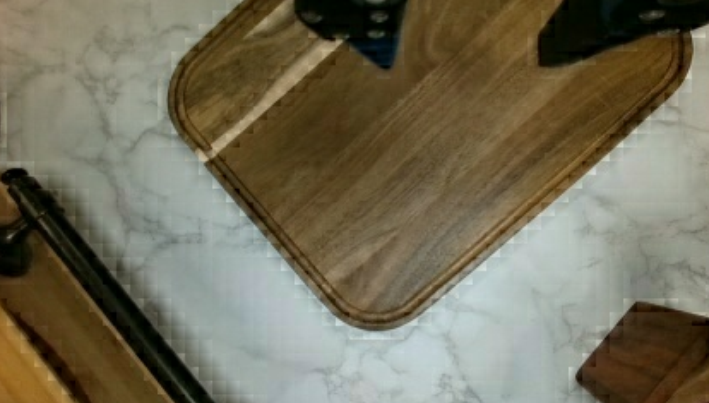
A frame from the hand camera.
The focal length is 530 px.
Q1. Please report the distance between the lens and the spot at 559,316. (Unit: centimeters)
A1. 44.6

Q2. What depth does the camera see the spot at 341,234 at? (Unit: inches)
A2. 17.9

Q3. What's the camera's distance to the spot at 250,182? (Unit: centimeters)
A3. 46.7

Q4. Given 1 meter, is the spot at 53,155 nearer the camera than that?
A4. yes

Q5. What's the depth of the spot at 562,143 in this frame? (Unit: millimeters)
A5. 444

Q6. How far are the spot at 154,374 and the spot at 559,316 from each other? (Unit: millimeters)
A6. 323

